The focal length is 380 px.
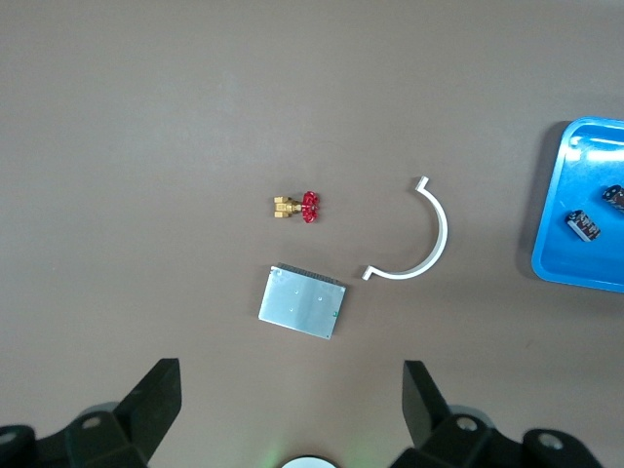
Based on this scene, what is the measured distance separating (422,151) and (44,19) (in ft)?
2.21

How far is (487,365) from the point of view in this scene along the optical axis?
0.68 meters

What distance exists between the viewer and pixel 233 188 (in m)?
0.66

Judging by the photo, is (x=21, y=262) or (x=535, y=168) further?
(x=21, y=262)

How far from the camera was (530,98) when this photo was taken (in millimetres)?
603

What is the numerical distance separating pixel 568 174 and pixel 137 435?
0.70 m

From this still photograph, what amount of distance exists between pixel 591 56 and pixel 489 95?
0.16 metres

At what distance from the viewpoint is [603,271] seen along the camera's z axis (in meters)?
0.64

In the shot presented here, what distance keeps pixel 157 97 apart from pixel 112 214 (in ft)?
0.73

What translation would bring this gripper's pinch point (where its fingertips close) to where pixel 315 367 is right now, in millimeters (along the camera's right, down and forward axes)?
(11, 176, 535)

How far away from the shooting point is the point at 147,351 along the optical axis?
0.72 m

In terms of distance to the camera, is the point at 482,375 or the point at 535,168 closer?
the point at 535,168

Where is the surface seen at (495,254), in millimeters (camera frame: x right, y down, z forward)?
(310, 29, 646)

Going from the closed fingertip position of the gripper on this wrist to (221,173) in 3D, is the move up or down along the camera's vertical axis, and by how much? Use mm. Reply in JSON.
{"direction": "up", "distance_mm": 175}

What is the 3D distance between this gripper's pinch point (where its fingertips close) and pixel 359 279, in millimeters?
512

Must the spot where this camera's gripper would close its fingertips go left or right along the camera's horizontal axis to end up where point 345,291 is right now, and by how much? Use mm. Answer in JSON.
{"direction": "right", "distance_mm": 65}

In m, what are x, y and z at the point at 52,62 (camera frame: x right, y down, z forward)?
(-0.451, -0.301, 0.643)

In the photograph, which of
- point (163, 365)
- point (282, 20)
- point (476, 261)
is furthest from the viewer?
point (476, 261)

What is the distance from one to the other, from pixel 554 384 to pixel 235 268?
61.1 cm

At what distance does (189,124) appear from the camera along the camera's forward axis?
0.65 m

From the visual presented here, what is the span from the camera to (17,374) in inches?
29.25

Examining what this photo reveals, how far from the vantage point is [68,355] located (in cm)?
73.0

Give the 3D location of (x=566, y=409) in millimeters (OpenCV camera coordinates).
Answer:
(457, 310, 680)

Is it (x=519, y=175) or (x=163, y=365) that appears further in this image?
(x=519, y=175)

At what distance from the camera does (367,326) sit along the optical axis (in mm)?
680

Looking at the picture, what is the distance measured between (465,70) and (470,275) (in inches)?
13.34

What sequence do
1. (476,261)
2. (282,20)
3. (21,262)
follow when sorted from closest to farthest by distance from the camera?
(282,20) → (476,261) → (21,262)
